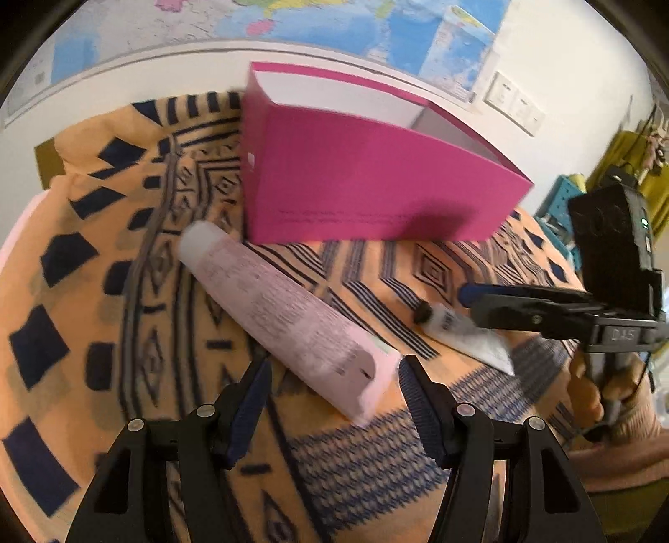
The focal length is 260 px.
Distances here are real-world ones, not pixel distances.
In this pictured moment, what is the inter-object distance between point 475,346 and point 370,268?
0.336 ft

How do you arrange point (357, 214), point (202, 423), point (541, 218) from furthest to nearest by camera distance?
1. point (541, 218)
2. point (357, 214)
3. point (202, 423)

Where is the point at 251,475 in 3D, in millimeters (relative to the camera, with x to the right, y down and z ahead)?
(-39, 85, 94)

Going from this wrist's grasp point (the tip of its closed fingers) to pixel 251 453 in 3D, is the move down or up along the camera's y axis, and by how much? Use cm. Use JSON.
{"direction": "down", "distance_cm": 4.1}

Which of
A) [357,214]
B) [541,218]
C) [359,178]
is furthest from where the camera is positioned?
[541,218]

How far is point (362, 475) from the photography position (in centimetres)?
10.8

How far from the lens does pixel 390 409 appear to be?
0.135m

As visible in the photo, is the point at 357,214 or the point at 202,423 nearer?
the point at 202,423

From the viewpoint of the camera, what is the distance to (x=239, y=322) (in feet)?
0.438

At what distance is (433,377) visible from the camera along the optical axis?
0.154 meters

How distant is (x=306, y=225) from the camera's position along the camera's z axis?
0.183 m

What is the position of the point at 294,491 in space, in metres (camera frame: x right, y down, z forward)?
(-0.020, 0.094, 0.095)

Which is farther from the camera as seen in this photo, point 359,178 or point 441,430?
point 359,178

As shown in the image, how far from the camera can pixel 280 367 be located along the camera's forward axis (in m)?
0.133

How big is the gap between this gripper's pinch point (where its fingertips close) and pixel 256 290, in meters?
0.056

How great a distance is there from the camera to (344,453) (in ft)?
0.372

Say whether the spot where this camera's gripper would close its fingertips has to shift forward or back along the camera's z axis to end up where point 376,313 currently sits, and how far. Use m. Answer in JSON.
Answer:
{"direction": "forward", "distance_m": 0.044}

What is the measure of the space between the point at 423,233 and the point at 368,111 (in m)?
0.241

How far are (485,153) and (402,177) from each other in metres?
0.208

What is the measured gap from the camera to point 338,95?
288 mm

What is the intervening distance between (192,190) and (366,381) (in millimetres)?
226

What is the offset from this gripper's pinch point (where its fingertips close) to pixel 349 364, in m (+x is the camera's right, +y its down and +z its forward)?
(0.007, 0.000, -0.007)

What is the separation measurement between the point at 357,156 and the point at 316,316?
10.0 centimetres

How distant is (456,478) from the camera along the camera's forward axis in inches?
1.90

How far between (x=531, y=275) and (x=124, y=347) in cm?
43.0

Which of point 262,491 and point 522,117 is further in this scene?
point 522,117

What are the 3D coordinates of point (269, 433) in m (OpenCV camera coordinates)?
(-0.032, 0.068, 0.110)
